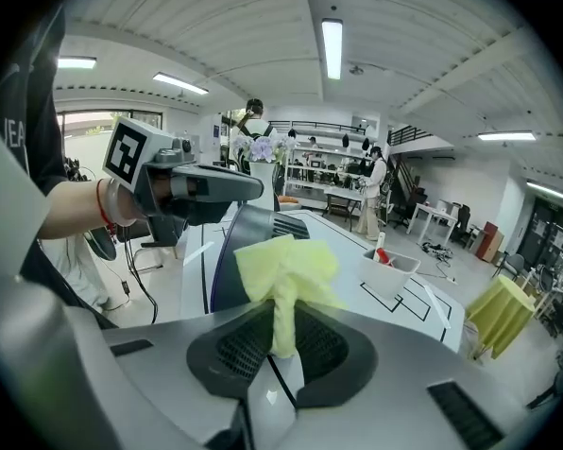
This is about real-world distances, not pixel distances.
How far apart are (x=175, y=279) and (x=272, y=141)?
1.578m

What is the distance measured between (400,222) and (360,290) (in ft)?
12.971

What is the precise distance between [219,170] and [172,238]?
115 mm

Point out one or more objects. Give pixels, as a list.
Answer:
- yellow cloth (282,268)

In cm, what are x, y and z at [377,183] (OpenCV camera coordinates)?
(154.9, -67.9, 201.4)

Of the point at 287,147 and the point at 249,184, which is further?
the point at 287,147

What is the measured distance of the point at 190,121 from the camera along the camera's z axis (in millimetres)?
3562

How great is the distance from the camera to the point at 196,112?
3636mm

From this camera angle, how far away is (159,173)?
5.06 inches

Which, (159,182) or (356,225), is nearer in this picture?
(159,182)

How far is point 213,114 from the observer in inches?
169.53

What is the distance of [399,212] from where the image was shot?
302.6 cm

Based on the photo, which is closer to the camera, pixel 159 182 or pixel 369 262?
pixel 159 182

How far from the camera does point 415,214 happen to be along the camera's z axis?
8.193 feet

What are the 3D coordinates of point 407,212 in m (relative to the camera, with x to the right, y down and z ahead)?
(3.120, -0.345, 2.837)

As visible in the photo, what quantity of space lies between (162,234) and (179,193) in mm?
66

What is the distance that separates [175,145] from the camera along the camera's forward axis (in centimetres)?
15.0

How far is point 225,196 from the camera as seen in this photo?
159 millimetres
